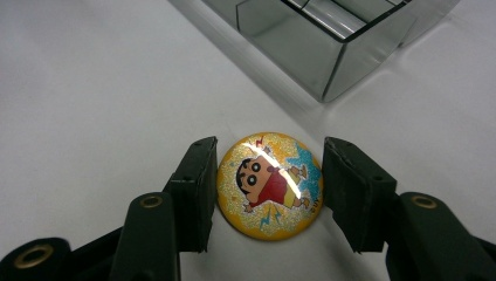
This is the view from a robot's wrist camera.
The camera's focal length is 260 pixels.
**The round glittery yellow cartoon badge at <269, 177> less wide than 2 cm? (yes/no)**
no

